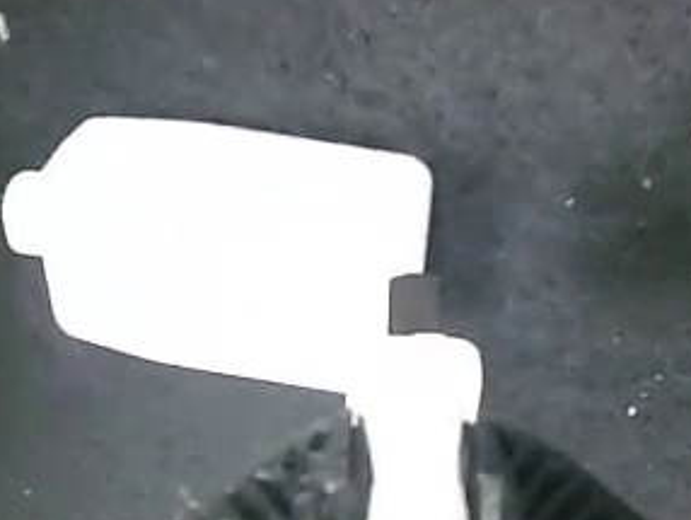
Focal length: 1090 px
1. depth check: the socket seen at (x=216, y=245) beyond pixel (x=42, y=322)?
no
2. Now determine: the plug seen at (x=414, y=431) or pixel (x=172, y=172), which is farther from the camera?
pixel (x=172, y=172)
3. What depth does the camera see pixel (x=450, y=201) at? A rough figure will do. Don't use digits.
fifteen centimetres
